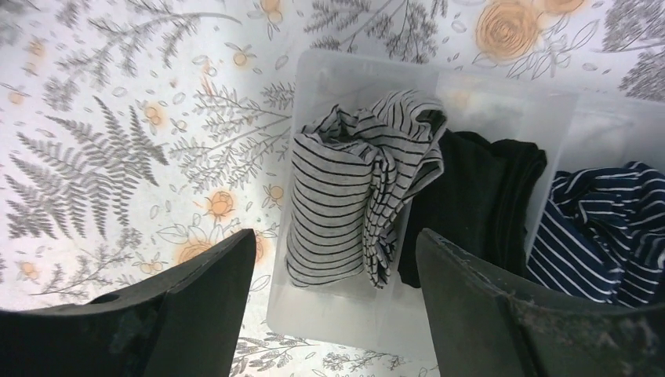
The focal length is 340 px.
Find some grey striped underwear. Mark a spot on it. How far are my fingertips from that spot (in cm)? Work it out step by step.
Where the fingertips would meet: at (333, 234), depth ≈ 14.9 cm
Grey striped underwear: at (365, 161), depth ≈ 16.9 cm
Ahead = object depth - fingertip depth = 16.9 - 14.9 = 2.0 cm
Right of the fingertips ≈ 1.6 cm
Down from the fingertips ≈ -3.4 cm
Distance = √(ahead² + right² + down²) = √(2.0² + 1.6² + (-3.4)²) = 4.3 cm
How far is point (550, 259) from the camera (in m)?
0.184
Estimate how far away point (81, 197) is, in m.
0.265
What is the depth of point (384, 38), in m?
0.223
